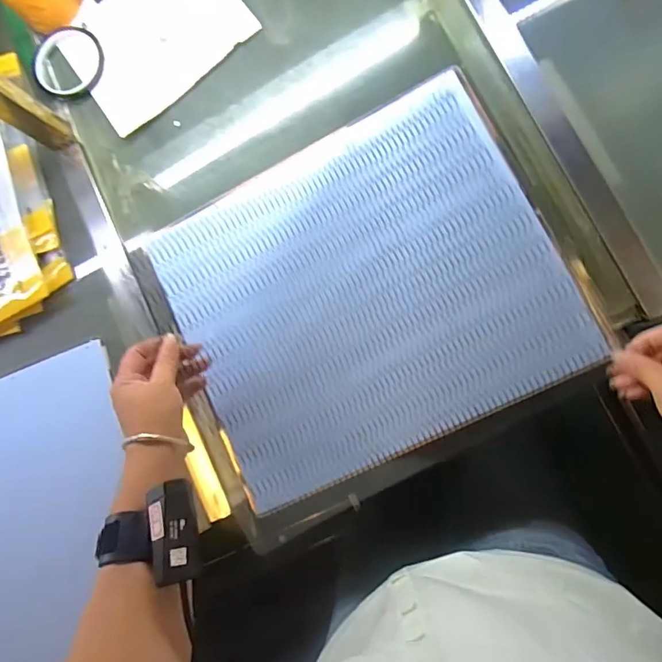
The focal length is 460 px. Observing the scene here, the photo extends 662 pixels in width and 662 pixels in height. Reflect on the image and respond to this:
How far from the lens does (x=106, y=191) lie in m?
0.57

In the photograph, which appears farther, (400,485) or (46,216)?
(400,485)

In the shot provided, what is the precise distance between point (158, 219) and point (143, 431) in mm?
268

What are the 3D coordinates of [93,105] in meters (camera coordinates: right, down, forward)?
(-0.294, -0.279, 0.568)

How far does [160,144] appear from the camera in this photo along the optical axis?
1.854 ft

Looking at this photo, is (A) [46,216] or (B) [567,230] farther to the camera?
(A) [46,216]

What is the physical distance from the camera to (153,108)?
551 mm

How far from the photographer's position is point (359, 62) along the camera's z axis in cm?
53.2

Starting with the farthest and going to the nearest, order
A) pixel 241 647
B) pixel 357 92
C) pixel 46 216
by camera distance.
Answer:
pixel 241 647
pixel 46 216
pixel 357 92

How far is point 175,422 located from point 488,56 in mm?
495

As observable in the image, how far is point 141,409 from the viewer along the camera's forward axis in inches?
16.26

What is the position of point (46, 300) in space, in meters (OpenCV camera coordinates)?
(-0.347, -0.038, 0.562)

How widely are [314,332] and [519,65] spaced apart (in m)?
0.35

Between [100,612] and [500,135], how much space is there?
1.839 ft

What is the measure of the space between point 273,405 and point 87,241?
0.31 meters

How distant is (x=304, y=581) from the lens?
78.3 centimetres

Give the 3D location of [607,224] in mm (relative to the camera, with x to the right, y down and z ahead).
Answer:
(276, -106, 459)

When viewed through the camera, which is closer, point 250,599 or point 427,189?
point 427,189

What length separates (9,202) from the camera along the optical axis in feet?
1.86

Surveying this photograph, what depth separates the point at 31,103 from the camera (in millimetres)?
512

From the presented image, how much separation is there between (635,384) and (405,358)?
0.21m

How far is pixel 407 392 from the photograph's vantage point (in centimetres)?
48.8

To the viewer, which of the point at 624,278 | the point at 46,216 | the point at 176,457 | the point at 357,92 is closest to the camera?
the point at 176,457
